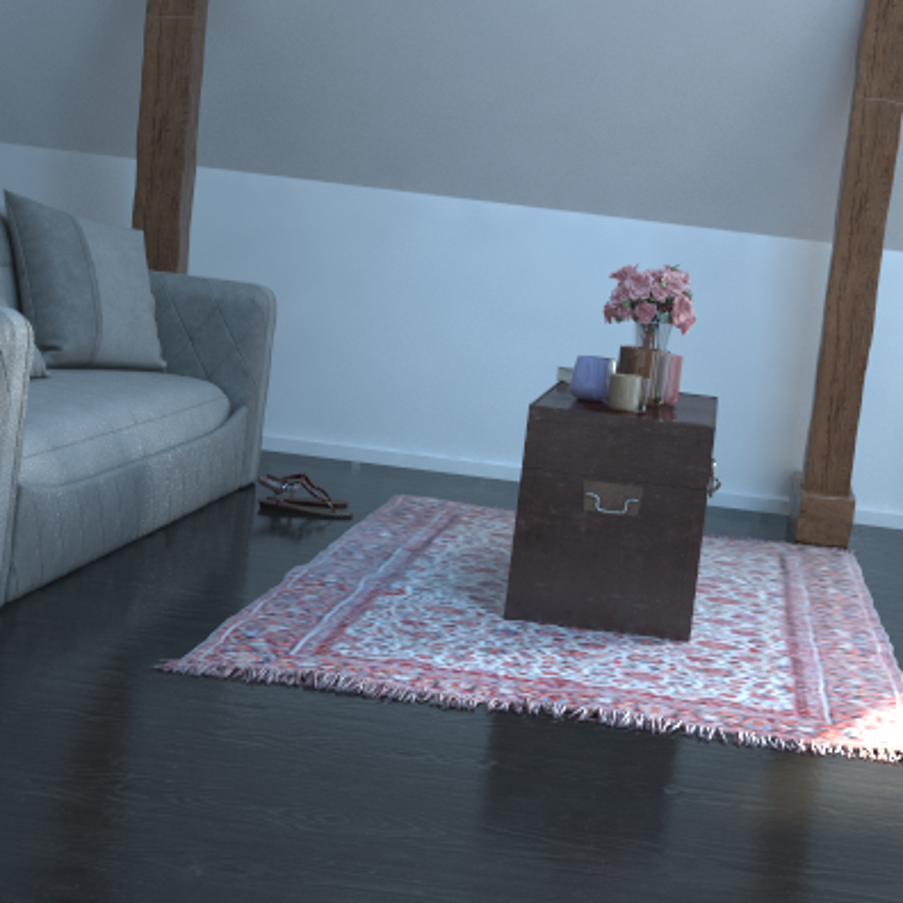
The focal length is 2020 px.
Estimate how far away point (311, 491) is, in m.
5.868
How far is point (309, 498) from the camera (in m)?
5.710
